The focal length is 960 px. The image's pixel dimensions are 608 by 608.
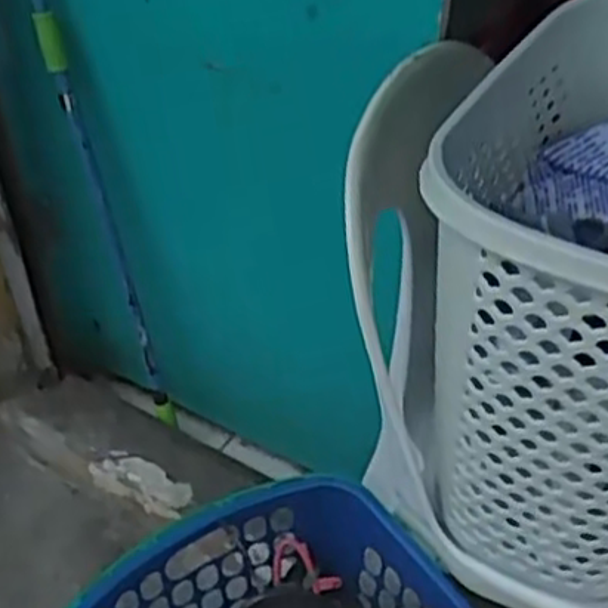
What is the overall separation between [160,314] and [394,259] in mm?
500

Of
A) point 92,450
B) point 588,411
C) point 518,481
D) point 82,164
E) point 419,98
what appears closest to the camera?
point 588,411

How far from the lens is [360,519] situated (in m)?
0.984

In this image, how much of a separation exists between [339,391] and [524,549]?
74.1cm

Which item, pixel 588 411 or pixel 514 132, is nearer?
pixel 588 411

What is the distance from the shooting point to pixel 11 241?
128.5 centimetres

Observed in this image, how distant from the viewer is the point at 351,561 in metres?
1.009

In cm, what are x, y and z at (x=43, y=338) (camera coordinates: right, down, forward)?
(-38.0, 5.2, 142.1)

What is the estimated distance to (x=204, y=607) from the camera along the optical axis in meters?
1.009

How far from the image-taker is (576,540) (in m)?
0.810

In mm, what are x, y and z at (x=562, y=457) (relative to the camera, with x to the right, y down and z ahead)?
(206, 123, 750)

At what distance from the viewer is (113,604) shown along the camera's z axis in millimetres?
900

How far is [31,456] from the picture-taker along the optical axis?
144.9 cm

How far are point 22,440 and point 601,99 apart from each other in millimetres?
954

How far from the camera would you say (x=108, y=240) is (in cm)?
141.1

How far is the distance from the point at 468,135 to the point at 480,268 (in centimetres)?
16.4

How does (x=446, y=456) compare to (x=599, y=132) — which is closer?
(x=446, y=456)

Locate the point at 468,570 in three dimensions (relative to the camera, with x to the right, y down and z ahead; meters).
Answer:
(0.167, 0.270, 0.948)

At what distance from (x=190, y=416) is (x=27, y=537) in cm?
32.0

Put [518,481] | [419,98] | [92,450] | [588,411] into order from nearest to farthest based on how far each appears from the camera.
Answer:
1. [588,411]
2. [518,481]
3. [419,98]
4. [92,450]

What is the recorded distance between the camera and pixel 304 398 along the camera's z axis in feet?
5.171

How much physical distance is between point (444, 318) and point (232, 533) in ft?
1.135
